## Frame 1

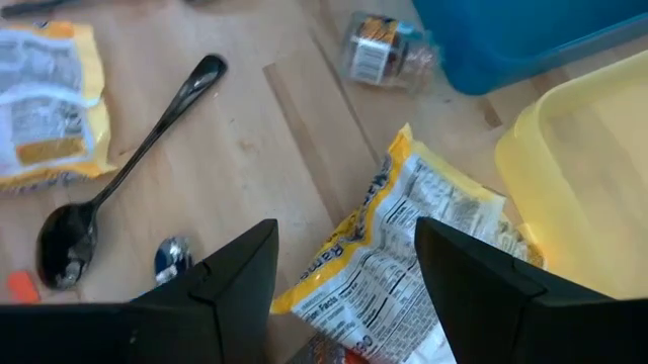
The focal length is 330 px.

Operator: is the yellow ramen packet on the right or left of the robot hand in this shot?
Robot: left
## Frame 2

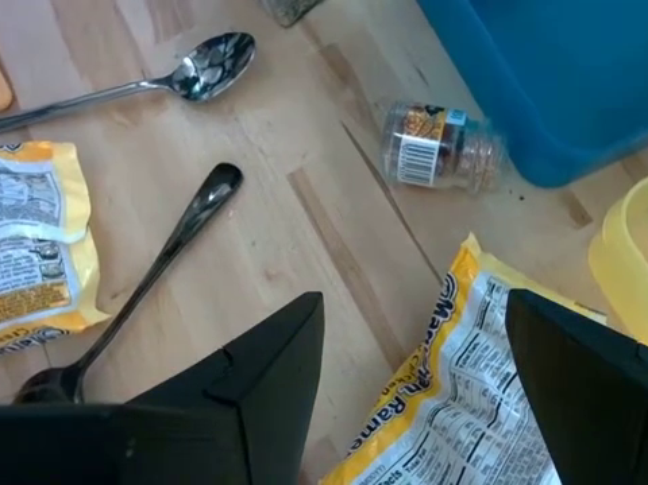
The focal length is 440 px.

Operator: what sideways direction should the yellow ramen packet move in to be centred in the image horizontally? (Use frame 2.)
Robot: left
